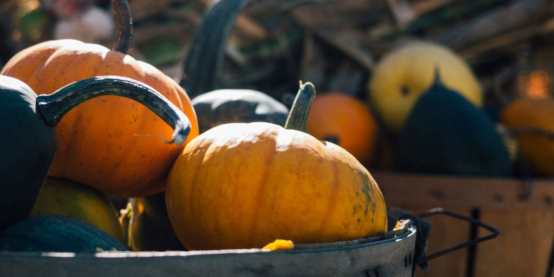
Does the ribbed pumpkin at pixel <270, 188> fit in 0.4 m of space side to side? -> yes
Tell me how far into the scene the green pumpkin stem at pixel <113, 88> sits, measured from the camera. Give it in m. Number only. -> 0.399
